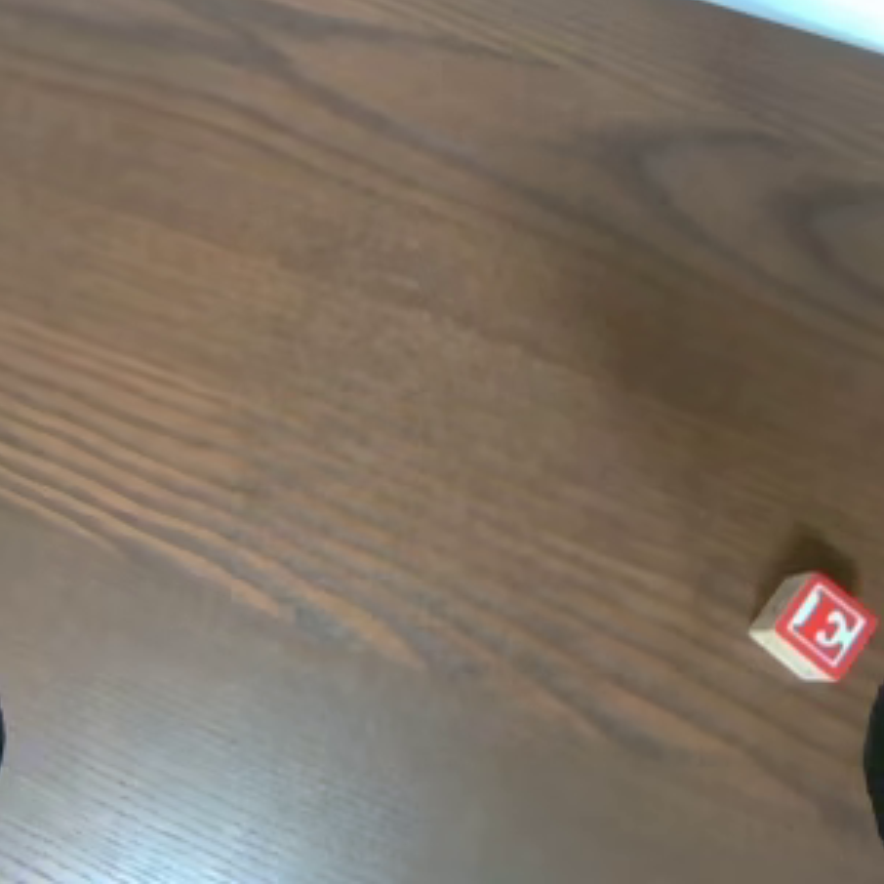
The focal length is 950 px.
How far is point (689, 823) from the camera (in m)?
0.365
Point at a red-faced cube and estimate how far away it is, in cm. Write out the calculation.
Pixel: (812, 624)
Endpoints: (784, 664), (843, 591)
Size in the image = √((843 − 784)² + (664 − 591)²) = 94 px
True size ≈ 3.6 cm
Depth = focal length × true size ÷ size in the image = 950 × 3.6 ÷ 94 = 36.4 cm
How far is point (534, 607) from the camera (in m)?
0.391
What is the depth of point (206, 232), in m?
0.443
